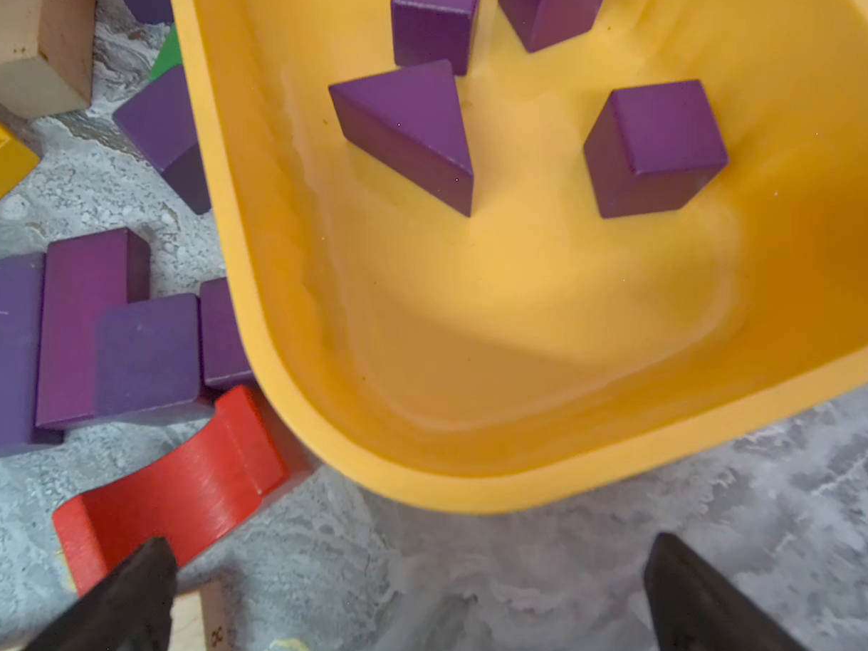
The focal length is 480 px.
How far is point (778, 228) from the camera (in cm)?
14.8
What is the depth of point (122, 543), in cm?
12.7
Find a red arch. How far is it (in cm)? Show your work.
Pixel: (176, 499)
Opposite edges: (153, 463), (210, 547)
Apparent size = √((210 − 153)² + (547 − 463)²) = 102 px
Physical size ≈ 2.9 cm
Distance from the camera = focal length × physical size / apparent size = 480 × 2.9 / 102 = 13.6 cm
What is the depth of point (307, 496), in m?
0.15
